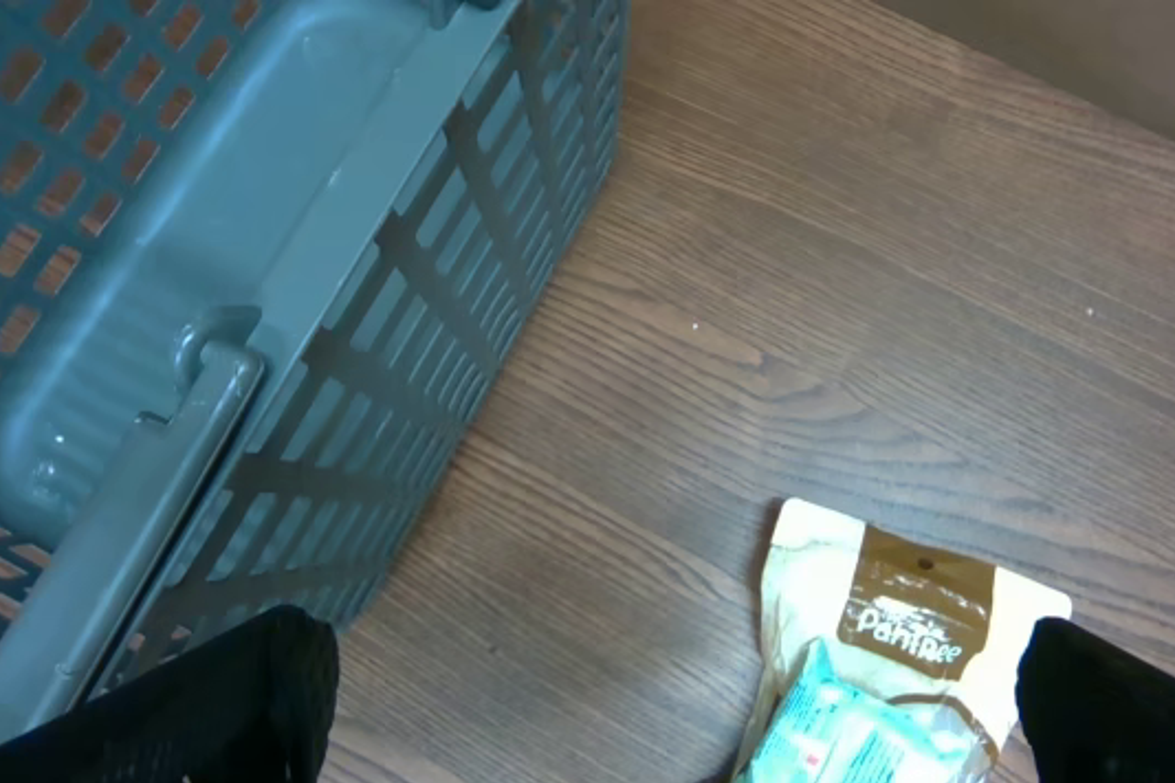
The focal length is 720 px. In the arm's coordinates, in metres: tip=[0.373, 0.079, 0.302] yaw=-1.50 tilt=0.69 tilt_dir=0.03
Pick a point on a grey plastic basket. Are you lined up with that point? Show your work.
Grey plastic basket: at (282, 183)
Where the gripper would land, going straight down: (648, 585)
Gap right in the image ≈ -0.223 m
Gap up in the image ≈ 0.232 m
Image right, in the arm's axes = (cos(yaw), sin(yaw)) = (cos(-1.50), sin(-1.50)) = (0.071, -0.997)
Image up, in the arm's axes = (-sin(yaw), cos(yaw)) = (0.997, 0.071)
Move = gap right × image right + gap up × image up = -0.223 × (0.071, -0.997) + 0.232 × (0.997, 0.071) = (0.215, 0.239) m
Goal = tip + move = (0.373, 0.079) + (0.215, 0.239) = (0.588, 0.318) m
Length of the move = √(0.215² + 0.239²) = 0.321 m
Lined up (within 0.02 m)? 0.321 ≥ 0.02, so no
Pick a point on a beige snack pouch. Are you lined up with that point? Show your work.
Beige snack pouch: at (914, 619)
Where the gripper would land, going straight down: (648, 585)
Gap right in the image ≈ 0.132 m
Gap up in the image ≈ -0.014 m
Image right, in the arm's axes = (cos(yaw), sin(yaw)) = (cos(-1.50), sin(-1.50)) = (0.071, -0.997)
Image up, in the arm's axes = (-sin(yaw), cos(yaw)) = (0.997, 0.071)
Move = gap right × image right + gap up × image up = 0.132 × (0.071, -0.997) + (-0.014) × (0.997, 0.071) = (-0.005, -0.133) m
Goal = tip + move = (0.373, 0.079) + (-0.005, -0.133) = (0.368, -0.054) m
Length of the move = √((-0.005)² + (-0.133)²) = 0.133 m
Lined up (within 0.02 m)? 0.133 ≥ 0.02, so no
